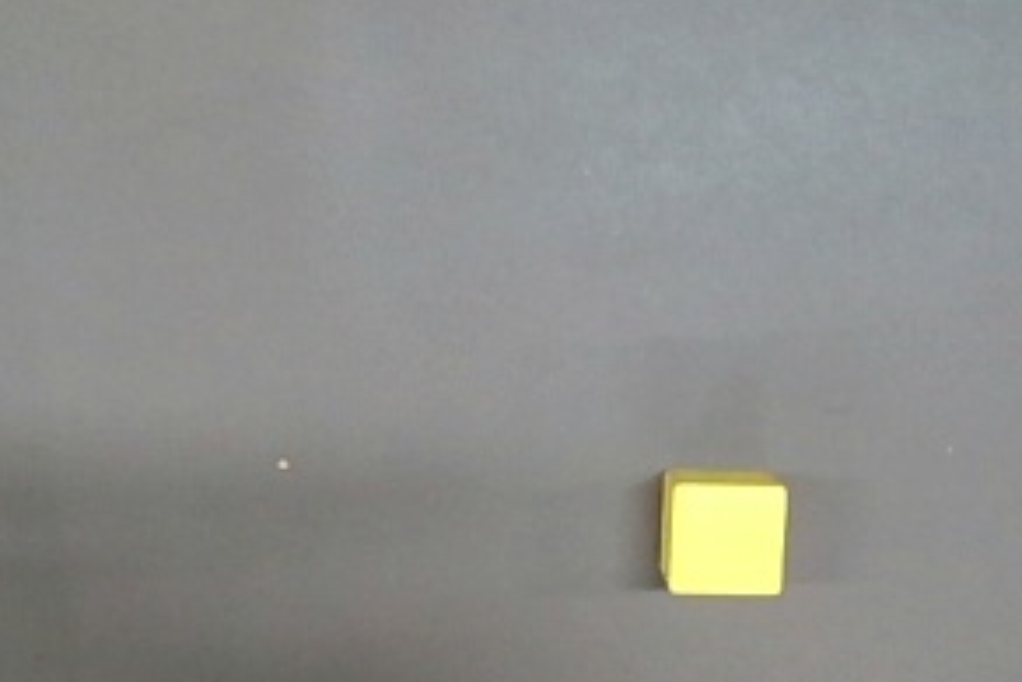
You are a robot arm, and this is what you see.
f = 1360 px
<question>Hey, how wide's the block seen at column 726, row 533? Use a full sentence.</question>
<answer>The real-world width of the block seen at column 726, row 533 is close to 5.5 cm.</answer>
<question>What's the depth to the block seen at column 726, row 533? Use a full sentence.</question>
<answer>The block seen at column 726, row 533 sits 59.4 cm from the camera.</answer>
